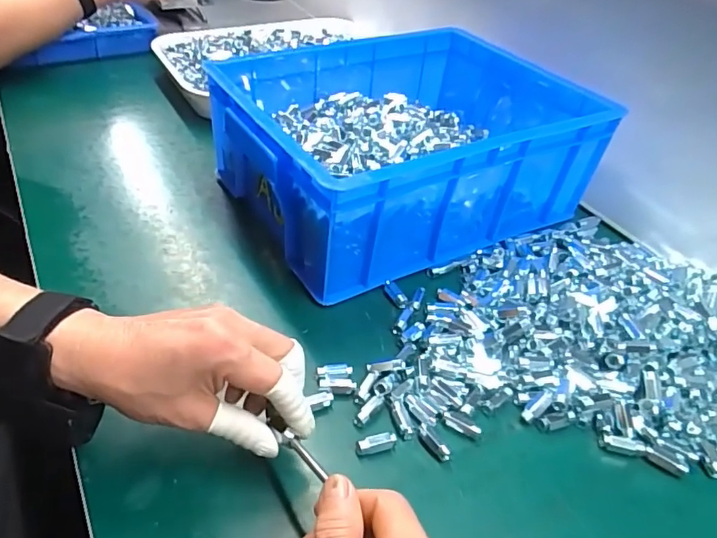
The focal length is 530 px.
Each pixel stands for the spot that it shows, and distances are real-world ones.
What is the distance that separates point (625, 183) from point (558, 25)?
241mm

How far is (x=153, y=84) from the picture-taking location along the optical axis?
77.8cm

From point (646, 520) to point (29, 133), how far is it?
0.752 meters

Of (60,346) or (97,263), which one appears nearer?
(60,346)

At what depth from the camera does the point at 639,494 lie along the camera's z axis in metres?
0.374

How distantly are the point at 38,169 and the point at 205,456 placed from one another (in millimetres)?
425

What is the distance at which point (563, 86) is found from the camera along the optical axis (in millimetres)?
601

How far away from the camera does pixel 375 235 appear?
46.0 centimetres

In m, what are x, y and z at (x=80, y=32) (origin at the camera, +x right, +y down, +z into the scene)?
(-0.422, -0.356, 0.794)

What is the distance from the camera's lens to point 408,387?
40.4 centimetres

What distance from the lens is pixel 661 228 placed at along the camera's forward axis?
0.577 meters

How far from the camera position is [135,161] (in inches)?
24.71

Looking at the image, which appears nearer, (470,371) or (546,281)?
(470,371)

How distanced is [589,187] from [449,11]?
406 millimetres

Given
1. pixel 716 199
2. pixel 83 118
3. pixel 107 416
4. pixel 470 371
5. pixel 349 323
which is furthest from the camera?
pixel 83 118

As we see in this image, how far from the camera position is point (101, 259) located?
0.488 m

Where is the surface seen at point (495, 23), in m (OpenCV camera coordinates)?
(0.192, -0.348, 0.801)

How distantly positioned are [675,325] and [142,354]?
1.395 ft

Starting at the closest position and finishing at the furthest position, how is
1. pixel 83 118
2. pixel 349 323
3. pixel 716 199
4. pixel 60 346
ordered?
pixel 60 346 → pixel 349 323 → pixel 716 199 → pixel 83 118

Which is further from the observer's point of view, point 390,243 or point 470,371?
point 390,243

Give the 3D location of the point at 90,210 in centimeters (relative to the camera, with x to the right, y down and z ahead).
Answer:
(-28.0, -6.1, 53.9)

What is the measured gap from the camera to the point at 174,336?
0.296 m

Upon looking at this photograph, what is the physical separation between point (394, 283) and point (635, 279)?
208 mm
